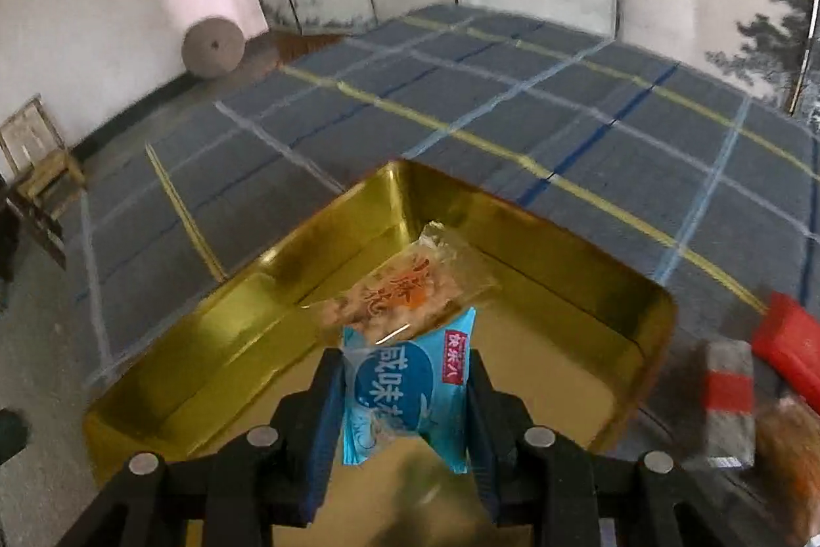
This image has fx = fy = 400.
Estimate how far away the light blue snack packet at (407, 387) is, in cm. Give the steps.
Real size: about 3.2 cm
Edge pixels: (347, 384), (465, 390)
Size in the image = sqrt((465 - 347)^2 + (390 - 384)^2) = 118 px
Distance = focal length * real size / size in the image = 400 * 3.2 / 118 = 10.8 cm
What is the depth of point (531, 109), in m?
0.341
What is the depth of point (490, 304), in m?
0.214
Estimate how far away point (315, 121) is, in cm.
38.7
